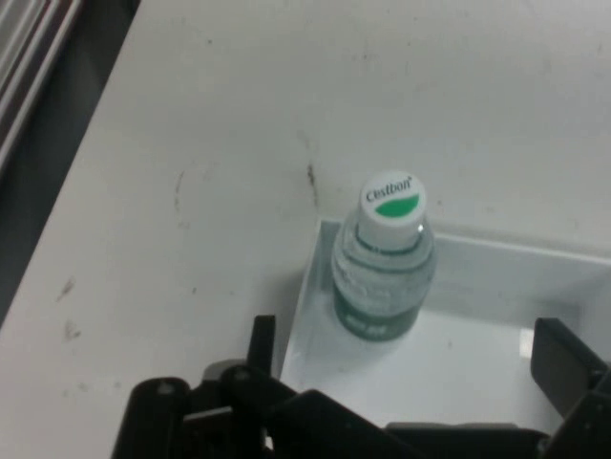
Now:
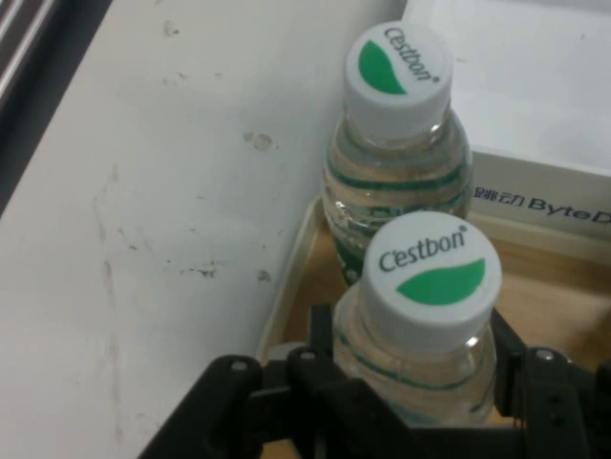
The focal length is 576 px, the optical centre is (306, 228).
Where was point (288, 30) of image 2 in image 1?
[194, 336]
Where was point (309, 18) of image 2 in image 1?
[213, 323]
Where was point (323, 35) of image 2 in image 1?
[226, 343]
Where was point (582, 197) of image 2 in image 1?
out of view
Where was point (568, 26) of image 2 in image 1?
[446, 333]
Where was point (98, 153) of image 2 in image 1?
out of view
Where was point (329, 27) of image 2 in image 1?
[232, 333]
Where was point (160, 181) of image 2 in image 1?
out of view
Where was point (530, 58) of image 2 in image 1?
[414, 369]
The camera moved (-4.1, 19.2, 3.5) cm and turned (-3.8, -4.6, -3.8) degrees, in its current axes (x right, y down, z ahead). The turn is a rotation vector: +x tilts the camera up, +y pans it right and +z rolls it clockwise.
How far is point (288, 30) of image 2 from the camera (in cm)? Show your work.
Match in image 1: (194, 336)
Lens distortion: small
Without the rotation = (194, 336) rotated by (3.8, 4.6, 3.8) degrees = (237, 290)
Disparity in y = 290 - 30 = 260 px
Pixels from centre = 290 - 228 = 62 px
Depth = (focal length * move down - pixels from centre * move ahead) / disparity = (576 * 19.2 - 62 * 3.5) / 260 = (11059.2 - 217) / 260 = 10842.2 / 260 = 41.7 cm
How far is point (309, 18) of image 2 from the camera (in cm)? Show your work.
Match in image 1: (213, 323)
Lens distortion: small
Without the rotation = (213, 323) rotated by (3.8, 4.6, 3.8) degrees = (256, 279)
Disparity in y = 279 - 18 = 261 px
Pixels from centre = 279 - 228 = 51 px
Depth = (focal length * move down - pixels from centre * move ahead) / disparity = (576 * 19.2 - 51 * 3.5) / 261 = (11059.2 - 178.5) / 261 = 10880.7 / 261 = 41.7 cm
